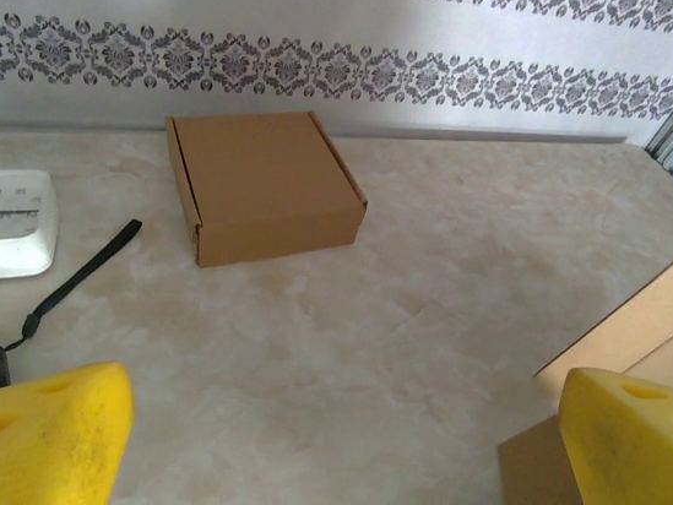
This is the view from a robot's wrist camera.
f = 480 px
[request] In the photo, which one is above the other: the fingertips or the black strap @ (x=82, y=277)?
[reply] The black strap @ (x=82, y=277).
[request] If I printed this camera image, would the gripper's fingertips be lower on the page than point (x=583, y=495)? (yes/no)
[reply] No.
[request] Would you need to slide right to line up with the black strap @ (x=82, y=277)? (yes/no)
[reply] No.
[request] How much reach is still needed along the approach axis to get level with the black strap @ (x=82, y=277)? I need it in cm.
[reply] 24.8
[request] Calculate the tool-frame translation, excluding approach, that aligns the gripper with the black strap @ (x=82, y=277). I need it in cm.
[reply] 20.8 left, 13.9 down
